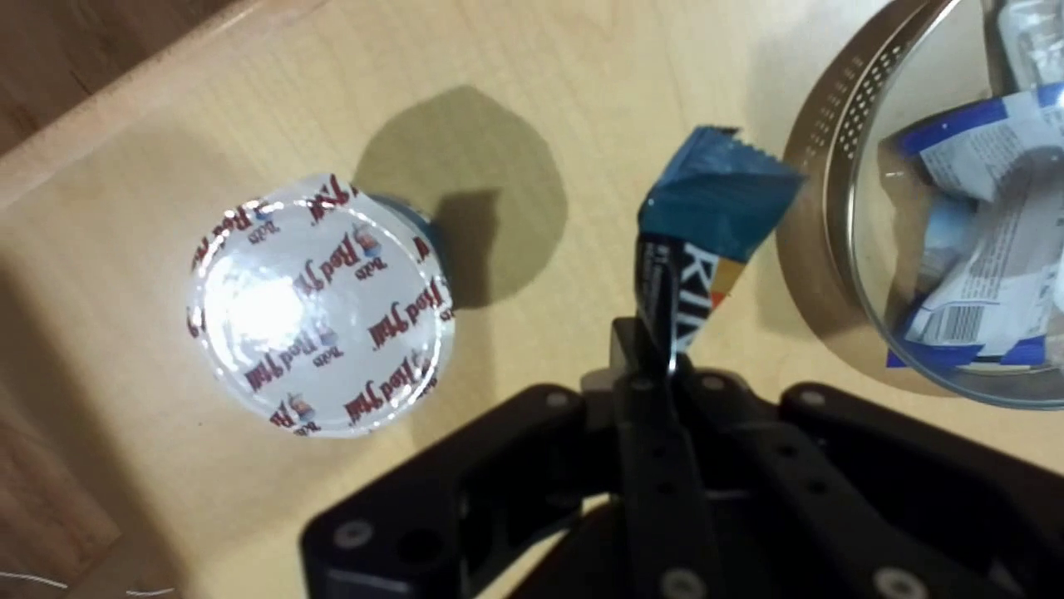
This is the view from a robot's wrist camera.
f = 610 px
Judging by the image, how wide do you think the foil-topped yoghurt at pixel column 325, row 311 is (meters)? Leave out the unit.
0.095
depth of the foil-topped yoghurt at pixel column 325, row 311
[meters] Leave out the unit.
0.221
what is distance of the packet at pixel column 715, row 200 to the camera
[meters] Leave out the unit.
0.140
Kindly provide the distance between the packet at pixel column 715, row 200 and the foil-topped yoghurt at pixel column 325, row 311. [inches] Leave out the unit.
5.7
